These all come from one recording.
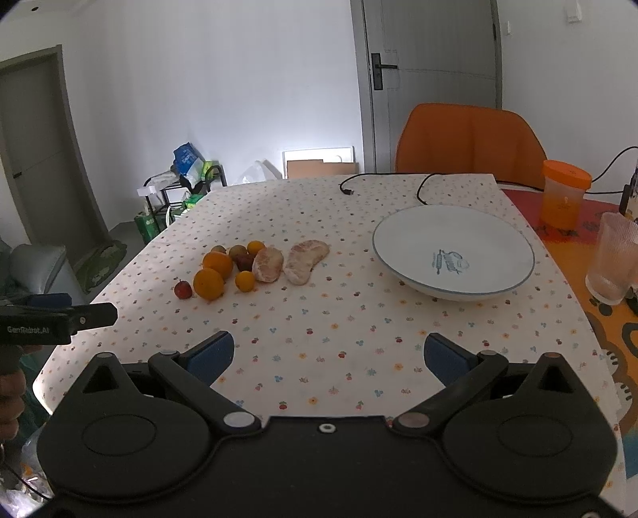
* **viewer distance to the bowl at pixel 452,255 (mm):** 368
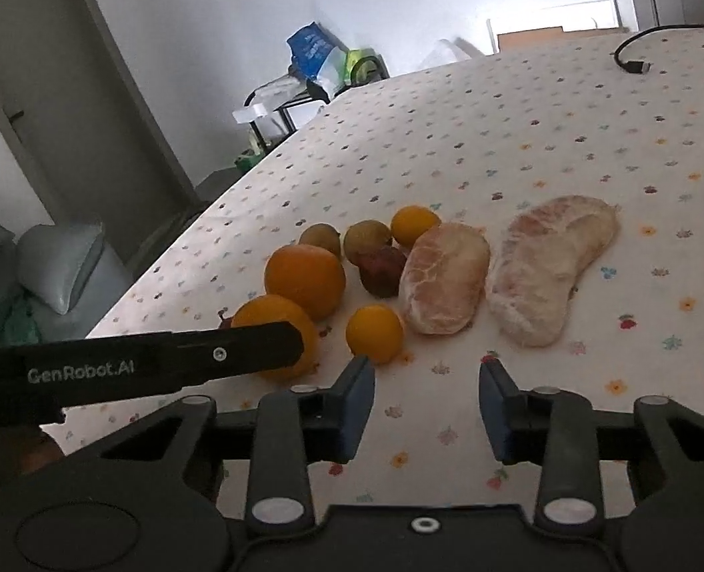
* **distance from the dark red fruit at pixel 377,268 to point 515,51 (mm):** 370
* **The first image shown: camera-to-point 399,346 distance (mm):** 267
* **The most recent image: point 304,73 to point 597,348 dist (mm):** 1829
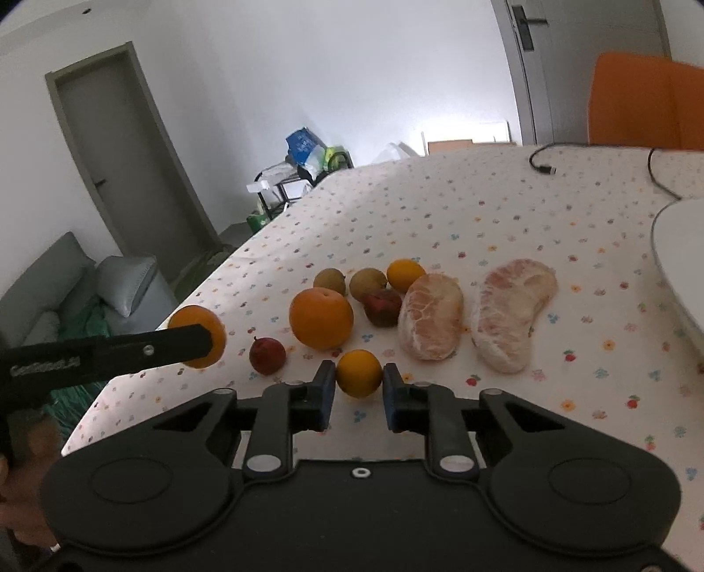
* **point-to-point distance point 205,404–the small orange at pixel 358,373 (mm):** 65
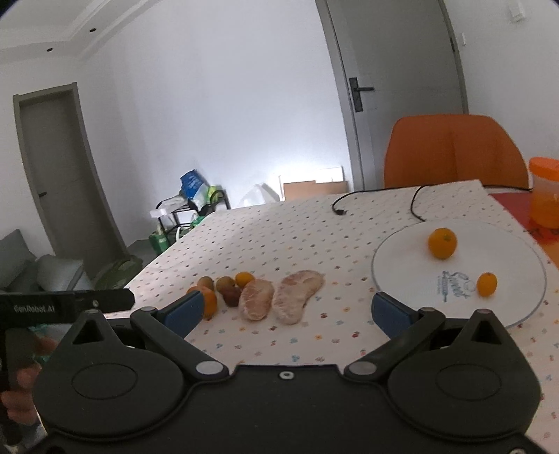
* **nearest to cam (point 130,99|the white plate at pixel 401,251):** white plate at pixel 401,251
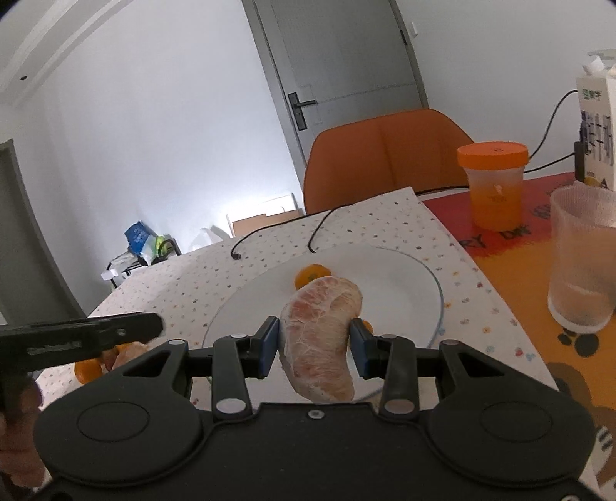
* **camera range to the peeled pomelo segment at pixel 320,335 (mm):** 113
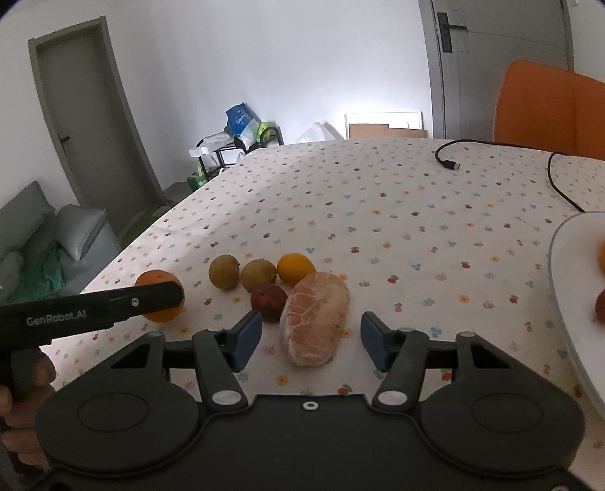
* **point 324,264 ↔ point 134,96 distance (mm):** 2804
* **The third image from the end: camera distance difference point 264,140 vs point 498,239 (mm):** 1520
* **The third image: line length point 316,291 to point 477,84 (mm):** 1566
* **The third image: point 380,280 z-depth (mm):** 228
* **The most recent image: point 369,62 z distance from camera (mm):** 1280
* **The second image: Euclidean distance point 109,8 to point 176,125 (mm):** 827
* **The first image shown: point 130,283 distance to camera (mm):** 398
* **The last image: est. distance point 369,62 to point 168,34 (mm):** 1574
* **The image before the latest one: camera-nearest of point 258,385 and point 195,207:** point 258,385
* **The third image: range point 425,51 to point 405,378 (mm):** 1647
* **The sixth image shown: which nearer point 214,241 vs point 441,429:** point 441,429
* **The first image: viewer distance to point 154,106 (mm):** 1708
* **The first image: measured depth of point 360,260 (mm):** 387
